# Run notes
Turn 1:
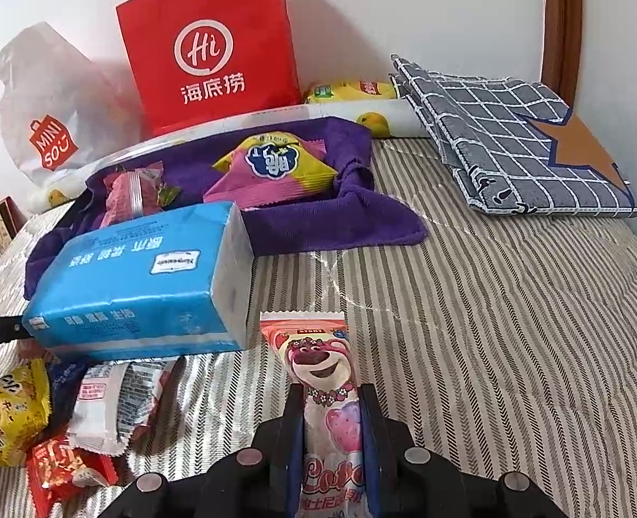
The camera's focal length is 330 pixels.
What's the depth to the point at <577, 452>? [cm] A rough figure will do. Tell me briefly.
Looks like 11 centimeters.

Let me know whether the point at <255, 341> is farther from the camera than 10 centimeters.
Yes

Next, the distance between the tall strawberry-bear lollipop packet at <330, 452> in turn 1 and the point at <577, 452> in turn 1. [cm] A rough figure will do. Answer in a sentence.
They're about 14 centimeters apart.

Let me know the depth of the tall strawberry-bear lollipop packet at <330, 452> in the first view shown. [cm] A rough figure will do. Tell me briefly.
Looks like 9 centimeters.

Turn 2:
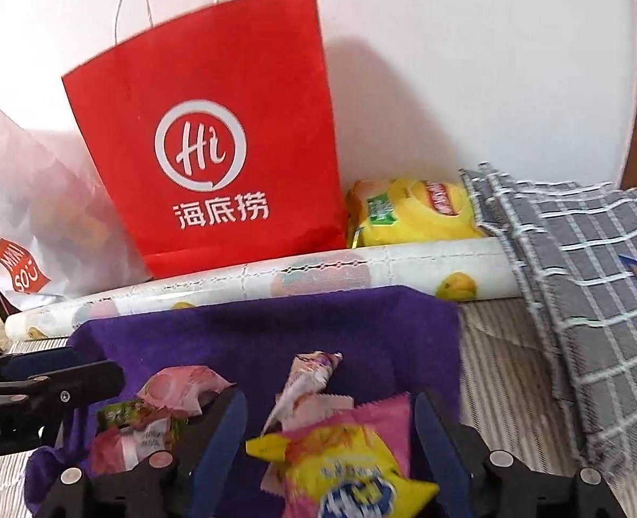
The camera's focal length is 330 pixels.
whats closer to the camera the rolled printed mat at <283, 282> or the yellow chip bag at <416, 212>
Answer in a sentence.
That would be the rolled printed mat.

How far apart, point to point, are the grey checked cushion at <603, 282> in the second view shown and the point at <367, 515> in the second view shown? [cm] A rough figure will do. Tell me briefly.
Roughly 29 centimeters in a straight line.

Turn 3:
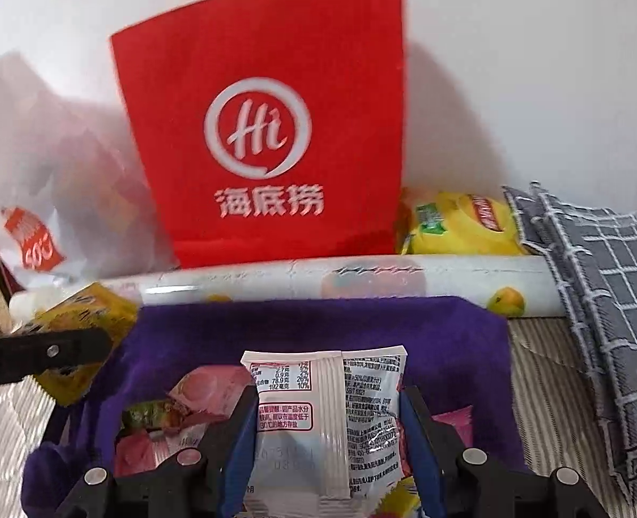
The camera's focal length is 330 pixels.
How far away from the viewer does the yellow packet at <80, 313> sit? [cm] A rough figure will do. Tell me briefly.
15 centimeters or so.

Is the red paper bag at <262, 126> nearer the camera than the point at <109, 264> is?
Yes

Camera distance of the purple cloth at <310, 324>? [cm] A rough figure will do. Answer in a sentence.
It's roughly 26 centimeters from the lens.

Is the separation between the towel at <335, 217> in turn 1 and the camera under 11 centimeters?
No

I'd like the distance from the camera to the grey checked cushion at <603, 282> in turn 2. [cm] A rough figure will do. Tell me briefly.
About 23 centimeters from the camera.

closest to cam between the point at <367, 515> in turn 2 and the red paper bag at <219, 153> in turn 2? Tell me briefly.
The point at <367, 515> in turn 2.

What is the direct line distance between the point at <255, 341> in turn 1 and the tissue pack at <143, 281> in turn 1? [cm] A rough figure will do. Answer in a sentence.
My estimate is 7 centimeters.

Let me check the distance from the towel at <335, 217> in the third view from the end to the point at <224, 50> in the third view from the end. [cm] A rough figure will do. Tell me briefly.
Roughly 32 centimeters.

